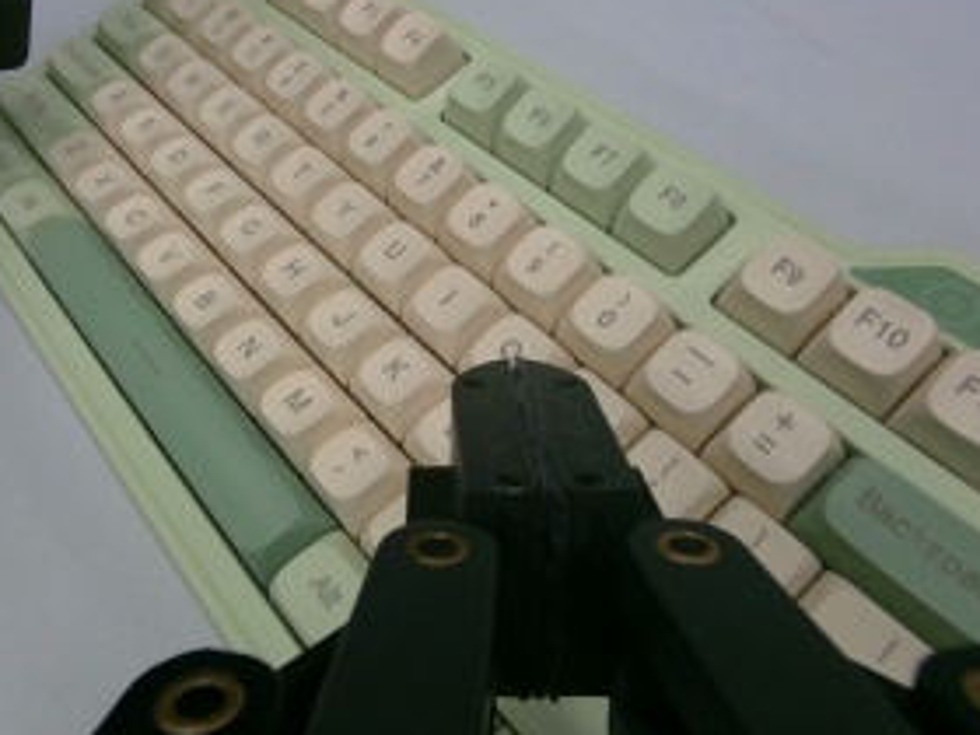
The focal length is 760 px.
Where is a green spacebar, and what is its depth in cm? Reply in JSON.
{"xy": [271, 516], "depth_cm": 14.5}
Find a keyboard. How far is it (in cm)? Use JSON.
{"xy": [302, 208], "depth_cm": 18.4}
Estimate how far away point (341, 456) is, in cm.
14.7
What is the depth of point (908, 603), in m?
0.12
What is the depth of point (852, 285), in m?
0.15
